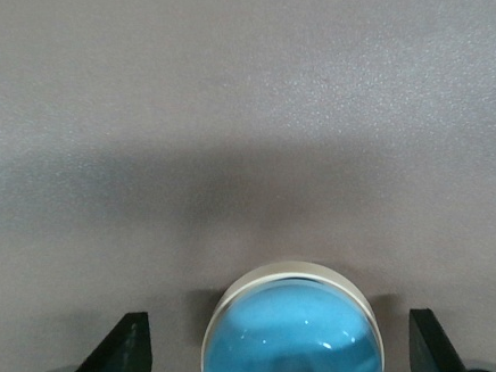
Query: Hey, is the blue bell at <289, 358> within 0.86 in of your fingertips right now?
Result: nope
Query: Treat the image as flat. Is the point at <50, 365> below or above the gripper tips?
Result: below
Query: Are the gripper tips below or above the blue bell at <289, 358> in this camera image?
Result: above
